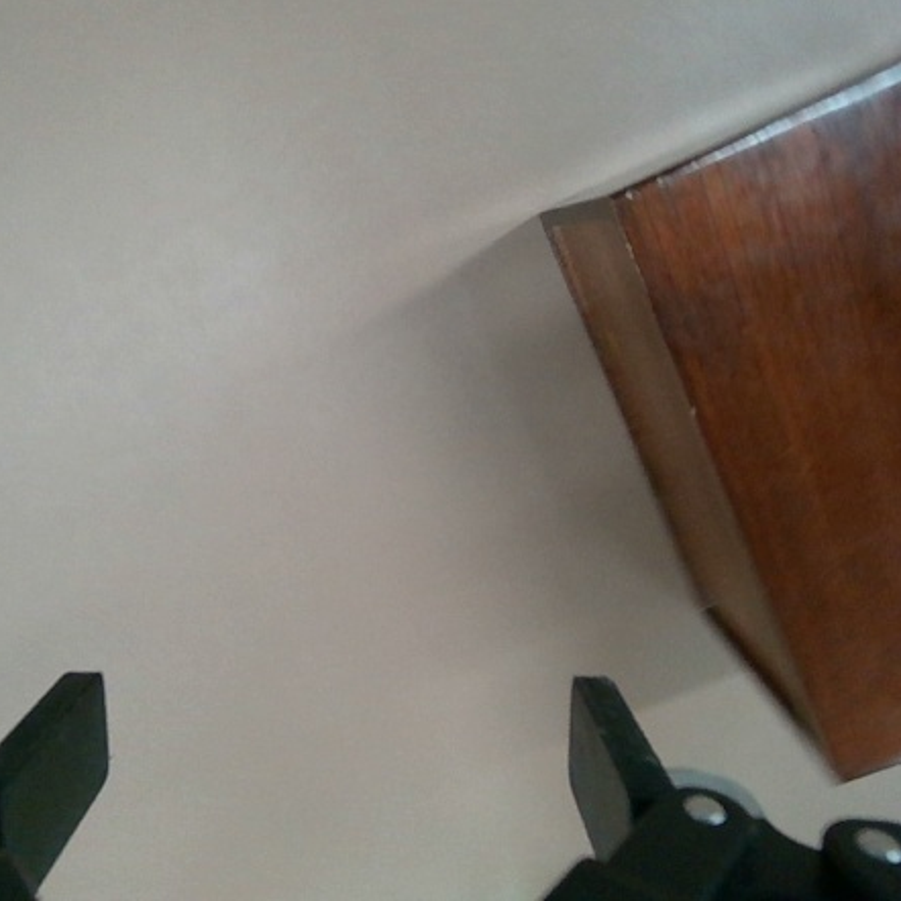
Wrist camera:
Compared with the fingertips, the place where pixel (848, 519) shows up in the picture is higher.
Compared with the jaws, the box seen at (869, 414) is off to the right.
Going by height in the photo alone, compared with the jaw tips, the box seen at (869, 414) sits higher.
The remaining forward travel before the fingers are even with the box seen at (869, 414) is 229 millimetres.
